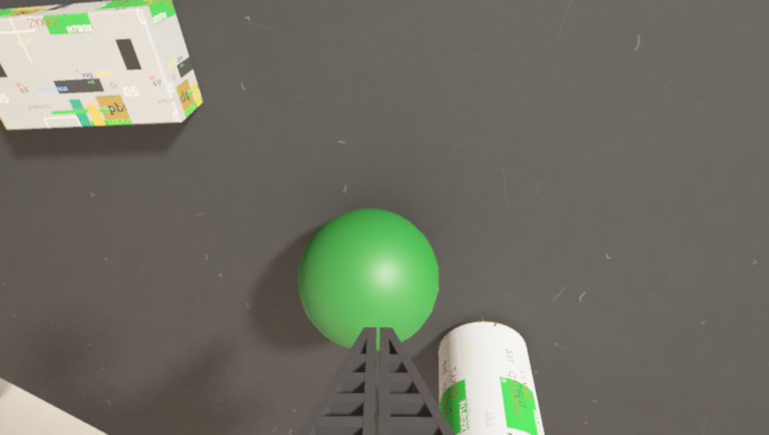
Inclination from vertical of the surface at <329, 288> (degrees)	53
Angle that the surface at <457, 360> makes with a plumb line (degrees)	0
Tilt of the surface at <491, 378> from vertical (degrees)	0
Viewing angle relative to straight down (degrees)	35
